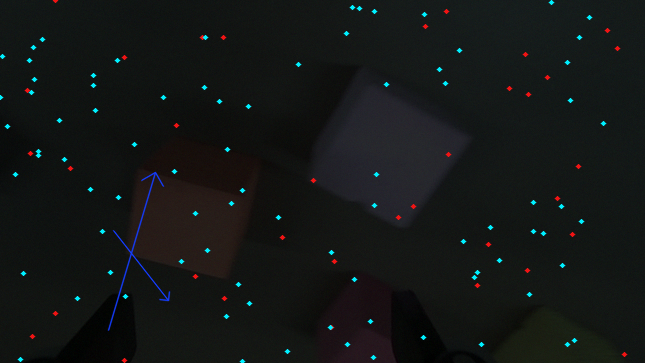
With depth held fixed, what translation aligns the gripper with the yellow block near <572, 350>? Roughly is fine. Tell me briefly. 20 cm right and 9 cm down, roughly.
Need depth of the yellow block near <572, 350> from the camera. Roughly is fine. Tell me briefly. Depth: 28 cm.
